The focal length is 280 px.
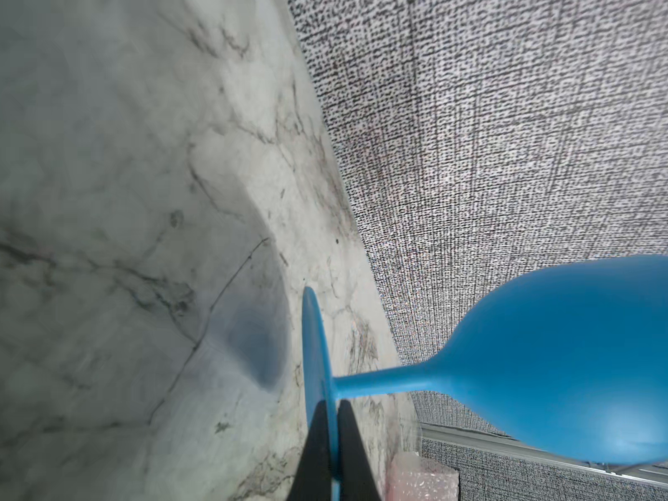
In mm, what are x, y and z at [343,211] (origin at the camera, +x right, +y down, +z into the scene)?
(8, -30, 239)

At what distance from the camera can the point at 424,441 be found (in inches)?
34.42

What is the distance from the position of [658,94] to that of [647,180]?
8.0cm

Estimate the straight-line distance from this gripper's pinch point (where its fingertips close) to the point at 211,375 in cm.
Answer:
4.2

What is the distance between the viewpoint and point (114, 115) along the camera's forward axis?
0.230ft

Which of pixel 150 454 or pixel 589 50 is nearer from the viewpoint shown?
pixel 150 454

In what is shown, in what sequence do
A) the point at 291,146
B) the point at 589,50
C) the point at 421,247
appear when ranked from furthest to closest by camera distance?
the point at 421,247 > the point at 589,50 > the point at 291,146

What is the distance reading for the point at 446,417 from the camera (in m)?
0.808

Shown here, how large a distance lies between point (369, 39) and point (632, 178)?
251 millimetres

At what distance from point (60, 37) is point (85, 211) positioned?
0.035m

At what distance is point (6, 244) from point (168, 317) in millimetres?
39

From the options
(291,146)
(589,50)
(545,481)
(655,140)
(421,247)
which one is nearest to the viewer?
(291,146)

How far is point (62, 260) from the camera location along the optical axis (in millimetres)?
59

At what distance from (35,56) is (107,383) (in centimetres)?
6.8

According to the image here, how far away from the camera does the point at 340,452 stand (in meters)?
0.069

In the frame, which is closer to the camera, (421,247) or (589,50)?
(589,50)

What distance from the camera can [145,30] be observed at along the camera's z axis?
0.079m

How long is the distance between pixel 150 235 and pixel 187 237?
0.013 m

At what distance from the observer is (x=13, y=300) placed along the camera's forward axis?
5.1cm

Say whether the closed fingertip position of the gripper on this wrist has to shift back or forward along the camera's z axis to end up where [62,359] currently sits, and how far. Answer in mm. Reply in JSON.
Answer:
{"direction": "back", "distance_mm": 36}

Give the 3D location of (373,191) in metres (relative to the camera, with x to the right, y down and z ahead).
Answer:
(0.040, -0.057, 0.292)

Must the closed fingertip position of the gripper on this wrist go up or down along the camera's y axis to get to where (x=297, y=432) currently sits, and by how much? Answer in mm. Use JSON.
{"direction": "down", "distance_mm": 42}

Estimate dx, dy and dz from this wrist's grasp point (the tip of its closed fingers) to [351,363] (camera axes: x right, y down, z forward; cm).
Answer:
(1.8, 4.1, 15.1)

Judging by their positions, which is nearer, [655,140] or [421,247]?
[655,140]

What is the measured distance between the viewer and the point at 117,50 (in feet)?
0.234

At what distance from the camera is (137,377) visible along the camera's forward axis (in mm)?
72

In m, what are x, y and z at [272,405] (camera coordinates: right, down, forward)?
(-0.029, 0.069, 0.131)
